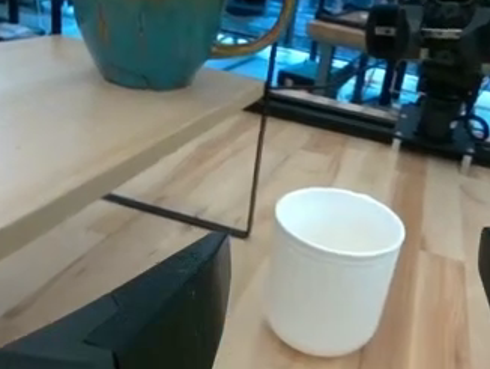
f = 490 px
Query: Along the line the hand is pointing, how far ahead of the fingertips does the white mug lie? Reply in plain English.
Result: Counting only the direction the gripper points, the white mug is ahead of the jaw tips by 156mm.
